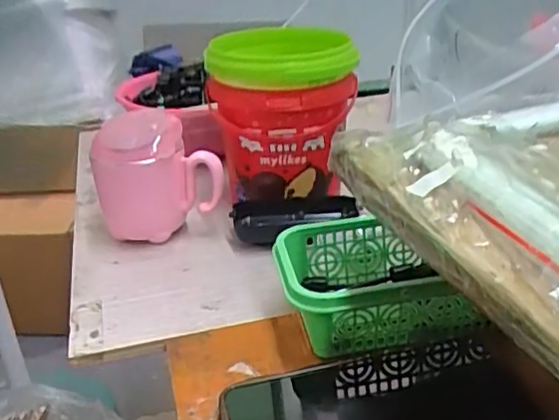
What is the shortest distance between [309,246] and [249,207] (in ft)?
0.41

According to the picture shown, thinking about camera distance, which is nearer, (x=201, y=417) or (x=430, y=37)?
(x=201, y=417)

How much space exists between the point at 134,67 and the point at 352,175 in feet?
2.10

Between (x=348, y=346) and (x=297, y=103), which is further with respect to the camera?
(x=297, y=103)

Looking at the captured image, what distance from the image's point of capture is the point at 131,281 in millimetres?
485

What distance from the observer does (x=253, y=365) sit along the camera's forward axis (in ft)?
1.30

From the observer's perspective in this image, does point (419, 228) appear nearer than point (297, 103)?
Yes

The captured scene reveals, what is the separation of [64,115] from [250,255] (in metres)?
1.21

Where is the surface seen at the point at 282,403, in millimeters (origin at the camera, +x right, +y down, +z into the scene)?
(2, 127, 403)

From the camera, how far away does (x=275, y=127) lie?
1.694 feet

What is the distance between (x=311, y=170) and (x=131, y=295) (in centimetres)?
18.8

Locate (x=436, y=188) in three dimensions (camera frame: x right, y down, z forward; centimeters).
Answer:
(7.4, -1.0, 29.0)

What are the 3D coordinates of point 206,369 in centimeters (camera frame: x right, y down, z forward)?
(-4.6, 10.0, 38.8)

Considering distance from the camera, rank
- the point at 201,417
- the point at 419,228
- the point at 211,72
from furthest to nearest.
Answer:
the point at 211,72 > the point at 201,417 > the point at 419,228

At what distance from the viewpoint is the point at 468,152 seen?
29.9 cm

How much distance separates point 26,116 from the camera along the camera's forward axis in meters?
1.58

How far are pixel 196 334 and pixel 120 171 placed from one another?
0.16 metres

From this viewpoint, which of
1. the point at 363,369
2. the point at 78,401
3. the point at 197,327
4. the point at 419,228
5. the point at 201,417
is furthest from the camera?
the point at 78,401

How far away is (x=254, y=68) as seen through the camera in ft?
1.68

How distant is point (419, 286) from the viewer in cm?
36.3

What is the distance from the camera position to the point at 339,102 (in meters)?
0.53

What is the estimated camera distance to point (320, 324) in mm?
369

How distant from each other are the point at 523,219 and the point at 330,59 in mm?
308
